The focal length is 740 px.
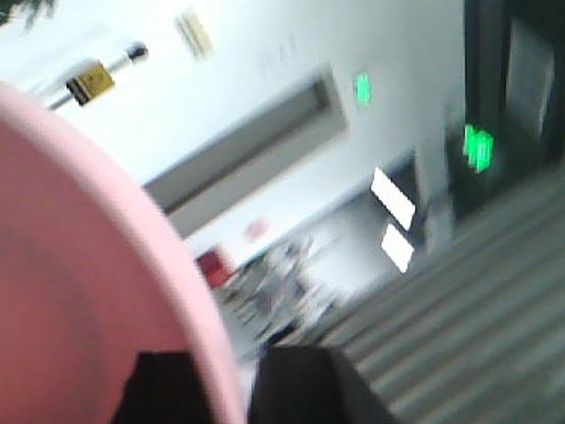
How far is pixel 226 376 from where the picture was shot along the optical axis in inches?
3.58

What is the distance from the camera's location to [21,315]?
146 mm

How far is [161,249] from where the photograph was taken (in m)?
0.099

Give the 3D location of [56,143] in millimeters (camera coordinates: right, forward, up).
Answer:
(-31, 100, 9)

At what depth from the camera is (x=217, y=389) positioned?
89 millimetres

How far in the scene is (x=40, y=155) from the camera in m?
0.118

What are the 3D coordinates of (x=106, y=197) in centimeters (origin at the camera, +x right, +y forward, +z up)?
(-2.4, 9.9, 0.2)

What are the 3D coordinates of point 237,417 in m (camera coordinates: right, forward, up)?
(-0.005, 0.090, -0.025)

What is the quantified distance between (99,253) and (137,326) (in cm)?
1.5

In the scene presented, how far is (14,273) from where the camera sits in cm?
14.3

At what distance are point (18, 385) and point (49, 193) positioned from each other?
0.048 m

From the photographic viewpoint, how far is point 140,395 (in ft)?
0.318

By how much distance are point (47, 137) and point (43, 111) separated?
11mm

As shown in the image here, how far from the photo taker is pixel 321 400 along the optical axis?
97 millimetres

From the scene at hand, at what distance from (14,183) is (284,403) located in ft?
0.202

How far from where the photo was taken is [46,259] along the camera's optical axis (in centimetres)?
13.9
